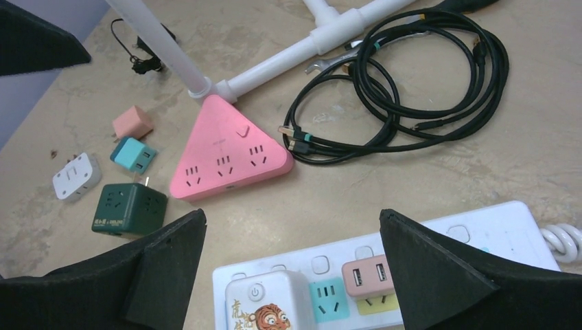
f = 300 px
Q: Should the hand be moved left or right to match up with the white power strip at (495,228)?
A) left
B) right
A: B
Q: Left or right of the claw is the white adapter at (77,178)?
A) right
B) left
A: B
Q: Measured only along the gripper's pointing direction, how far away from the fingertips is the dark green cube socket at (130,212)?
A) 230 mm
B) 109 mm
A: B
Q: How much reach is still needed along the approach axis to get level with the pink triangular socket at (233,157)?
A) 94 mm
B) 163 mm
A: B
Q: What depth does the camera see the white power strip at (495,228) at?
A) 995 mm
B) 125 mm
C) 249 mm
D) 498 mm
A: C
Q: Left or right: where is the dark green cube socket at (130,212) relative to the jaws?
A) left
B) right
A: A
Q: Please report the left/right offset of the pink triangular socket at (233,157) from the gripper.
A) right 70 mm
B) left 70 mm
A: B
